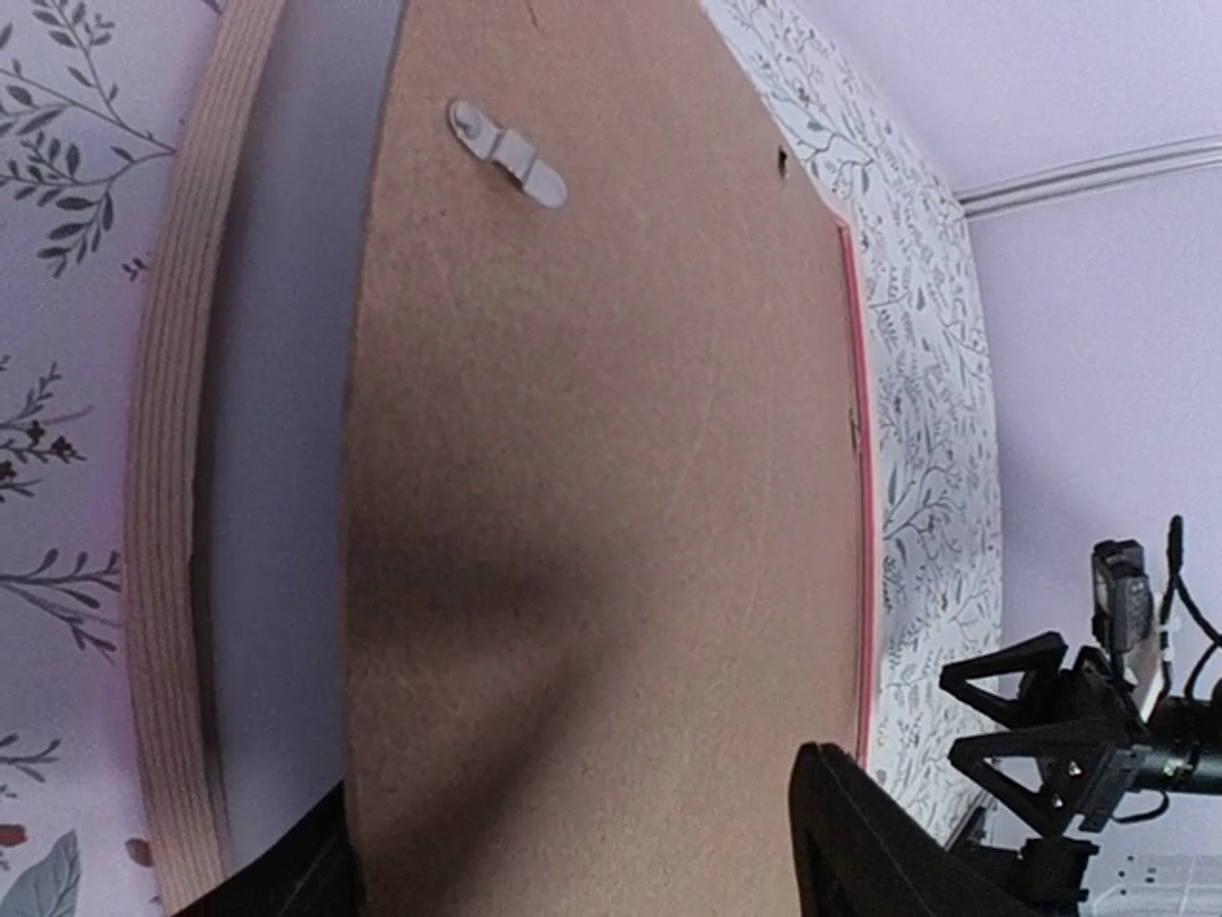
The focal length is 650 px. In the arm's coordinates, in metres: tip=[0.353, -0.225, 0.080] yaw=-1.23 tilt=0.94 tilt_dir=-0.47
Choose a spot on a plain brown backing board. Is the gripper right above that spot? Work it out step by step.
Plain brown backing board: pixel (604, 526)
Spot straight below the gripper: (543, 756)
Error right in the picture ≈ 0.019 m
Error up in the picture ≈ 0.042 m
Picture right, in the arm's axes = (cos(yaw), sin(yaw)) = (cos(-1.23), sin(-1.23)) = (0.334, -0.942)
Picture up, in the arm's axes = (-sin(yaw), cos(yaw)) = (0.942, 0.334)
Move = error right × picture right + error up × picture up = 0.019 × (0.334, -0.942) + 0.042 × (0.942, 0.334) = (0.046, -0.004) m
Target = tip + move = (0.353, -0.225) + (0.046, -0.004) = (0.399, -0.229) m
Distance to move = √(0.046² + (-0.004)²) = 0.046 m
Lined up (within 0.02 m)? 0.046 ≥ 0.02, so no
